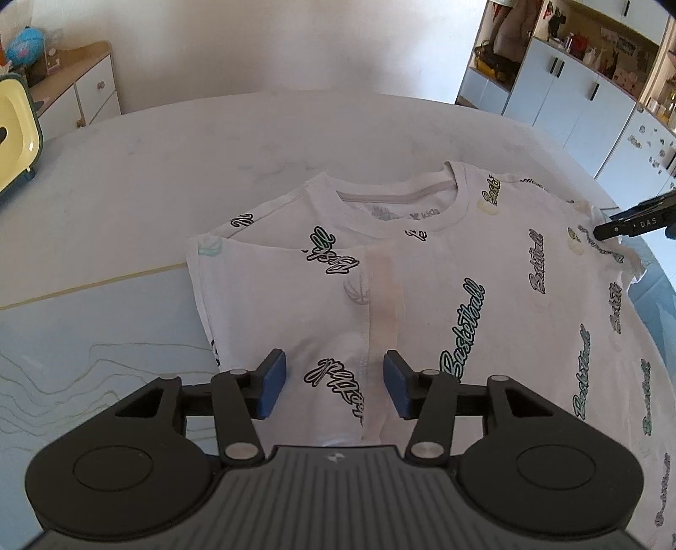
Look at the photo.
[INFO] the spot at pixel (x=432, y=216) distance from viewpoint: 0.256 m
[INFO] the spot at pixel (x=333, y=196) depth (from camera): 0.250 m
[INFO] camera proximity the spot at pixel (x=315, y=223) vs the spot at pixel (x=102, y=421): the spot at pixel (x=102, y=421)
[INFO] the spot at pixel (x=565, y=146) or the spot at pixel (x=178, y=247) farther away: the spot at pixel (x=565, y=146)
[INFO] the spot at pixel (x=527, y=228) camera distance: 0.280 m
